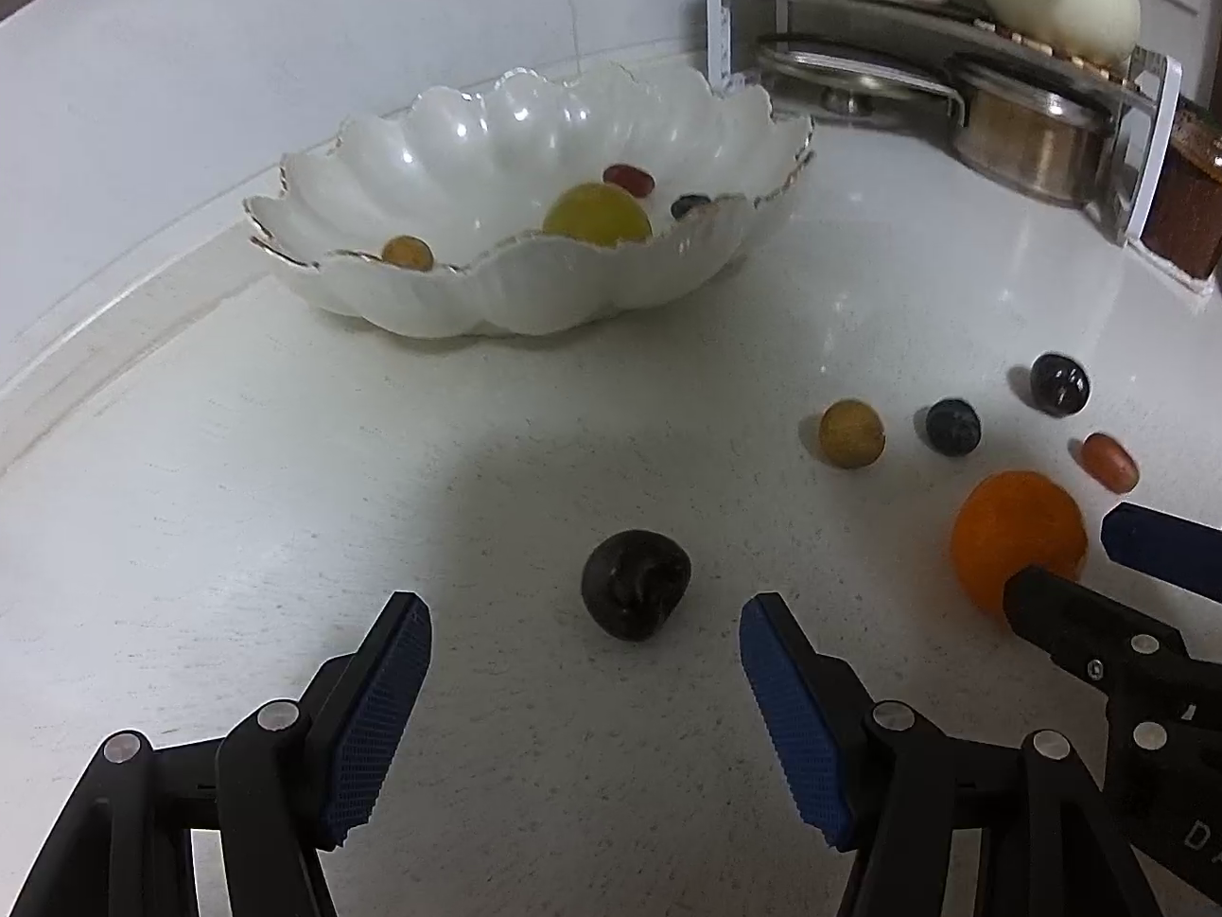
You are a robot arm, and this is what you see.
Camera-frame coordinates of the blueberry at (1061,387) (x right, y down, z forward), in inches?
(7.8, -1.0, 7.1)

